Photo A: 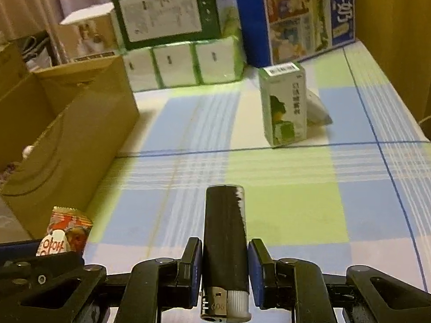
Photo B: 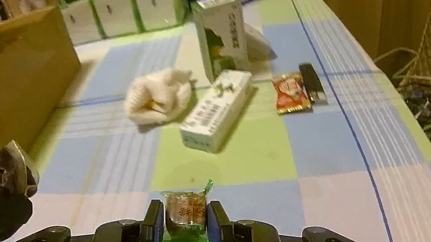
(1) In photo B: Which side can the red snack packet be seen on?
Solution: right
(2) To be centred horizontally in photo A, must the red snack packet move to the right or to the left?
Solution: right
